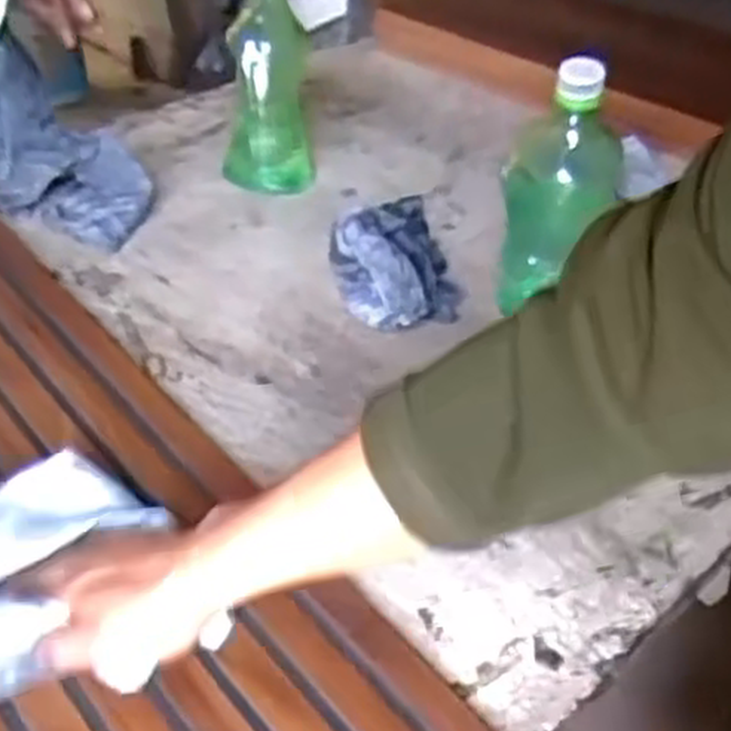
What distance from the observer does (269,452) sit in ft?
2.19

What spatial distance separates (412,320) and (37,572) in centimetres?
35.0

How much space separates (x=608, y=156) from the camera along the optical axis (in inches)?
31.25

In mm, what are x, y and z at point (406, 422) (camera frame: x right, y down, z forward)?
(17, 25, 407)

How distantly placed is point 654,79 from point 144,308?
692 millimetres

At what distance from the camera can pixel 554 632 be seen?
0.54 metres

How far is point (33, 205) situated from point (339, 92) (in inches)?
15.94

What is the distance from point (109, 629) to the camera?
464 millimetres

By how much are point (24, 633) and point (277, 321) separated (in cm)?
36.9

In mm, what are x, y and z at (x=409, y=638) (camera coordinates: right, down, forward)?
(25, 153, 532)

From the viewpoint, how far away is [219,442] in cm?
67.7

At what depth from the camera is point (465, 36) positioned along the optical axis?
1.20 m

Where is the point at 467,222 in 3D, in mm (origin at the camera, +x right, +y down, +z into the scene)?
(96, -127, 940)

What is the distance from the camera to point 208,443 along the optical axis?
0.68m

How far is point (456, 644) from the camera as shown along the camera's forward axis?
0.53 m

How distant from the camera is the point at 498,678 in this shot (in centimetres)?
51.2

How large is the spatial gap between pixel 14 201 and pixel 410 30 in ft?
1.69
